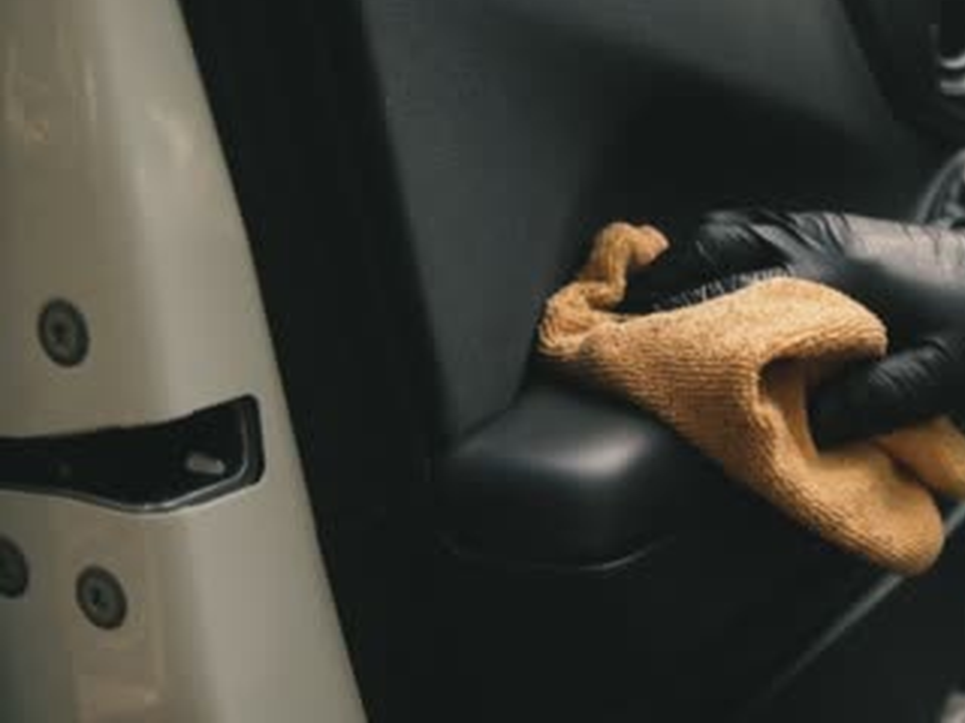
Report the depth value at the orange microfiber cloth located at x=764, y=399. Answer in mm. roughly 796 millimetres
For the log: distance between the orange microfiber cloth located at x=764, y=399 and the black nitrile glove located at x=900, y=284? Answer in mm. roughly 127 millimetres
